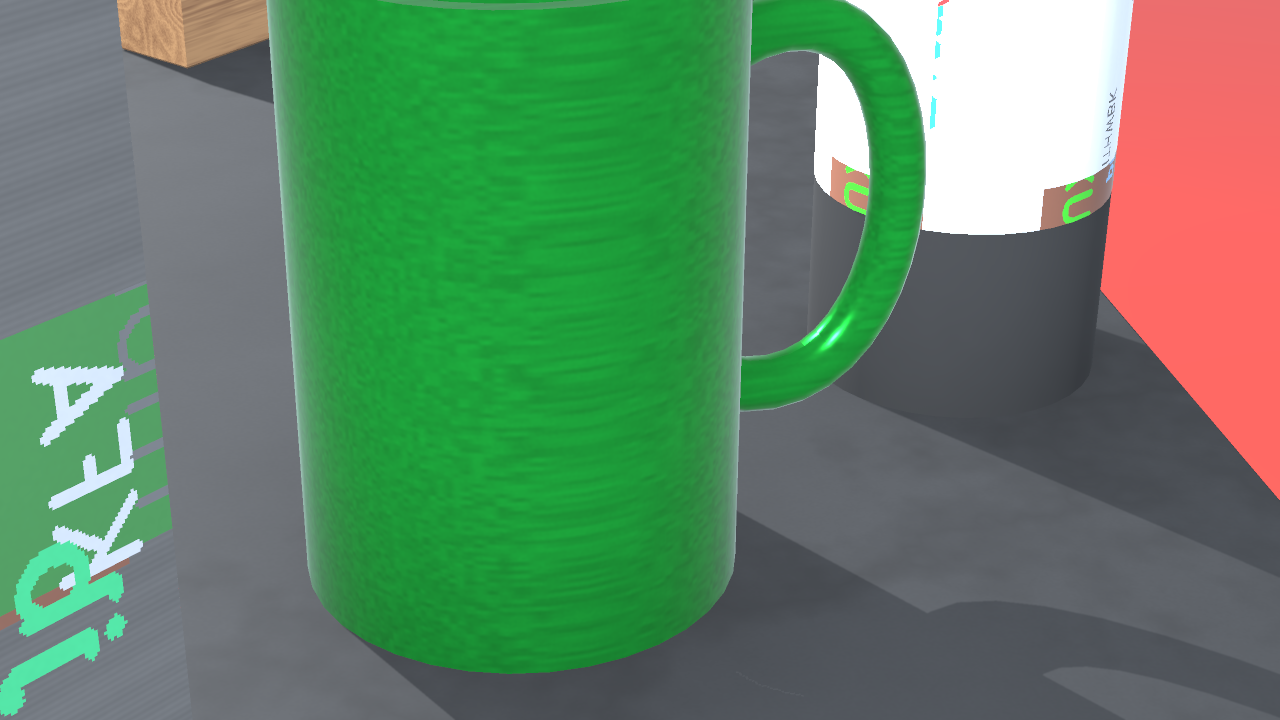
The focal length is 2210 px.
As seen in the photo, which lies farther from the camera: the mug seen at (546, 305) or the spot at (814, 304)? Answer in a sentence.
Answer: The spot at (814, 304) is further.
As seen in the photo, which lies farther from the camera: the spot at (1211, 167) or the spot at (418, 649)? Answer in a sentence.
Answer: The spot at (1211, 167) is further.
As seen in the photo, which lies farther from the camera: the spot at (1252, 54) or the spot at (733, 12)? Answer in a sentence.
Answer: The spot at (1252, 54) is further.
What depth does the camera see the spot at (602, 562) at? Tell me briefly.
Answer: Somewhere near 0.356 m.
